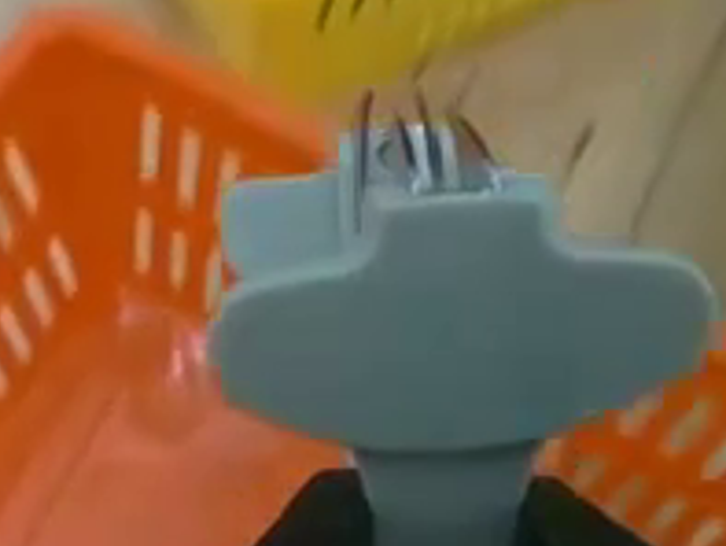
**Question:** Give me the depth of the grey staple remover at x=447, y=322.
**Answer:** 90mm

**Question:** I need to know: is point x=296, y=119 nearer the camera than point x=318, y=308 is?
**Answer:** no

**Question:** How far does point x=466, y=35 lie from the point of view of this shot?
**Answer:** 247mm

**Question:** Which one is more in the foreground, point x=270, y=204 or point x=514, y=46?
**Answer:** point x=270, y=204

